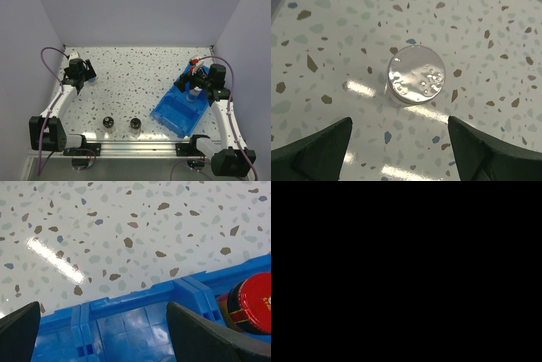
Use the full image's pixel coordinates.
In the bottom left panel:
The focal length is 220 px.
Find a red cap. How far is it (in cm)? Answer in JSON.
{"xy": [255, 301], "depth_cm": 22.8}
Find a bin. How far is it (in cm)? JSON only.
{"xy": [145, 333], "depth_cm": 35.8}
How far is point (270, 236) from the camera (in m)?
0.391
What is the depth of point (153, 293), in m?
0.322
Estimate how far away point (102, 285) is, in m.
0.387
